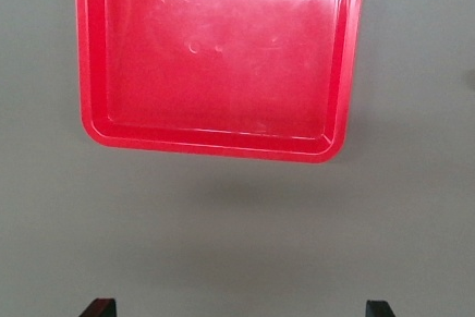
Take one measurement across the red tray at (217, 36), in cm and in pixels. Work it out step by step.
Physical span ≈ 33.2 cm
Opposite edges: (77, 31), (355, 53)
Apparent span = √((355 − 77)² + (53 − 31)²) = 279 px
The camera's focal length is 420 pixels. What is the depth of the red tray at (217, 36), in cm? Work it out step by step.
Distance from the camera = focal length × physical span / apparent span = 420 × 33.2 / 279 = 50.0 cm
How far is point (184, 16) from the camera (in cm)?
51.9
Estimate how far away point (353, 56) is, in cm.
50.2
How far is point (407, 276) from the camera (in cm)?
60.8
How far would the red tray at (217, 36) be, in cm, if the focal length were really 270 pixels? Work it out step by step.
Distance from the camera = focal length × physical span / apparent span = 270 × 33.2 / 279 = 32.1 cm
